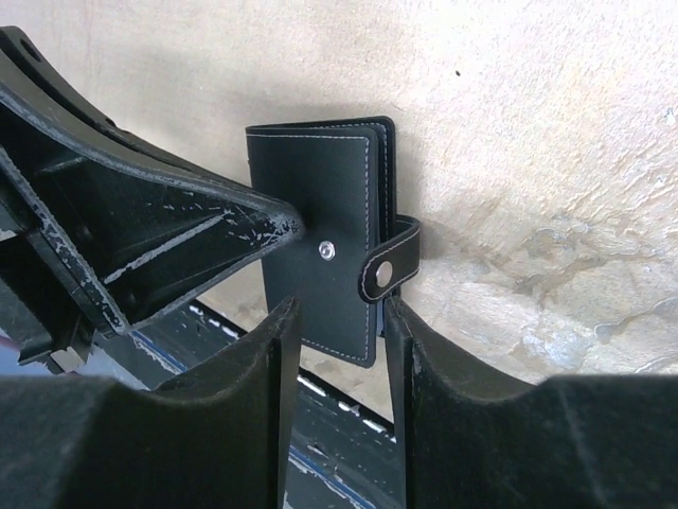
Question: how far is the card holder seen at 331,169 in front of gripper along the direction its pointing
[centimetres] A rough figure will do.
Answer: 5 centimetres.

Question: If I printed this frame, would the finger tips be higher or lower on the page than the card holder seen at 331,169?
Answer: Lower.

